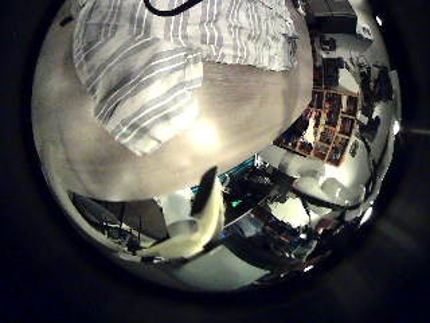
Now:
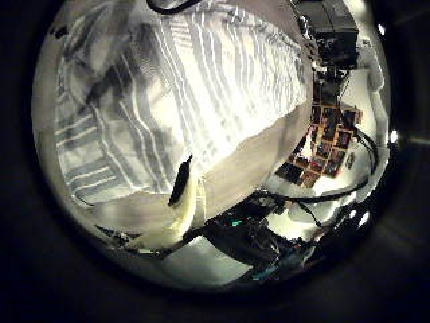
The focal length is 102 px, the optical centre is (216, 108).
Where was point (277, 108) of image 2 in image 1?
[265, 50]
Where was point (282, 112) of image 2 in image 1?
[273, 58]
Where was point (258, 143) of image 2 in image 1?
[249, 85]
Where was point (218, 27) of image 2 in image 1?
out of view
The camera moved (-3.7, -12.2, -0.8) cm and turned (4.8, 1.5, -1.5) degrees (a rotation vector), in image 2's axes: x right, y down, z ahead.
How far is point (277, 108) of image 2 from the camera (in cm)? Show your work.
Match in image 1: (265, 50)
Lens distortion: too large to triangulate
Depth: about 24.0 cm
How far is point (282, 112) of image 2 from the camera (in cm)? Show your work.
Match in image 1: (273, 58)
Lens distortion: too large to triangulate
Depth: about 26.0 cm
